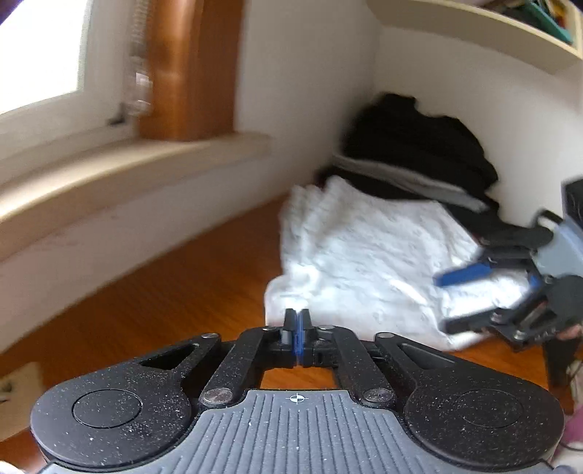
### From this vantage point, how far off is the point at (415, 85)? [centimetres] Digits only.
63.2

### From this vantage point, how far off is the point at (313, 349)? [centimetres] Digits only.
9.9

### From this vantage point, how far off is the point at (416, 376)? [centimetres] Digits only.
6.5

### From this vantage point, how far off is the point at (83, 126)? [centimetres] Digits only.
21.3

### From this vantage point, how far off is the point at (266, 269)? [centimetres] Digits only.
27.3

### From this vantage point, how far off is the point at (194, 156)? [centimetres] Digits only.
22.8

